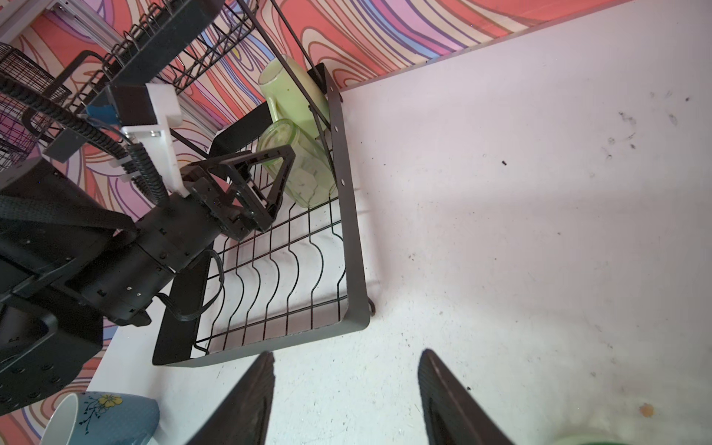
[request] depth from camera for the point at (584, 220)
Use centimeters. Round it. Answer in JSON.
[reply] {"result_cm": 21}
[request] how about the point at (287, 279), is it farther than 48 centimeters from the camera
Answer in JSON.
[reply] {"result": false}
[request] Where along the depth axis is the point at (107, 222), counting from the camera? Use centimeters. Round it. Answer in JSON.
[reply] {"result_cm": 19}
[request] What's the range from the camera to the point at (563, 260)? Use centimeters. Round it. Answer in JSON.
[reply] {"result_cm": 21}
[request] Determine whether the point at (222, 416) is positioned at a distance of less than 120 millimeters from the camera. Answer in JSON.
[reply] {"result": true}
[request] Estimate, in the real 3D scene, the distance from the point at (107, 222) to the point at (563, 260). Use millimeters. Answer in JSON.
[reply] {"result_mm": 366}
